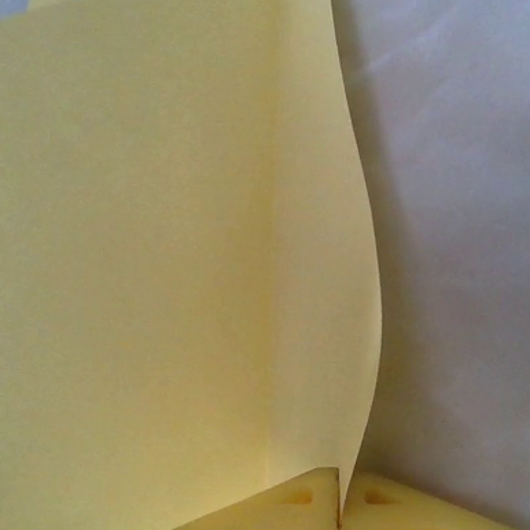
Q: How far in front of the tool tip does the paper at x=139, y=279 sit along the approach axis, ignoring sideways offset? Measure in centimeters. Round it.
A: Roughly 3 cm
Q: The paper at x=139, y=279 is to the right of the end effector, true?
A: Nope
